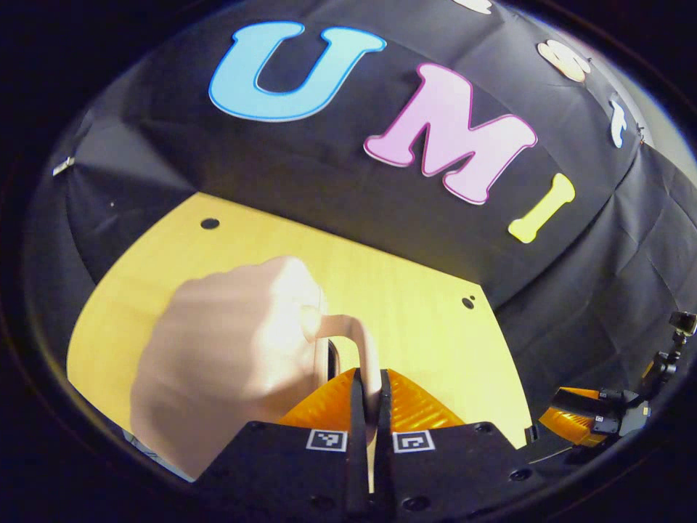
Q1. Distance from camera: which is greater, the surface at column 486, row 280 or the surface at column 255, row 247?
A. the surface at column 486, row 280
B. the surface at column 255, row 247
A1. A

Q2. Does the surface at column 416, row 254 lie farther from the camera than the surface at column 428, row 167?
A. No
B. Yes
A2. B

Q3. The surface at column 266, row 255 farther than the surface at column 484, row 160 by?
A. 6.7 inches
B. 3.1 inches
A3. A

Q4. Estimate the distance that separates the surface at column 255, row 247 and the surface at column 484, row 160.
A. 24.7 inches
B. 41.1 inches
C. 68.2 inches
D. 113.3 inches
A4. A

Q5. In three-dimensional space, how far apart are the surface at column 416, row 254 and the surface at column 266, row 255?
A. 16.9 inches
B. 32.4 inches
C. 62.1 inches
A5. A

Q6. The surface at column 486, row 280 to the surface at column 428, row 167, how far?
A. 60.1 inches
B. 30.2 inches
C. 42.6 inches
D. 21.5 inches
A6. D

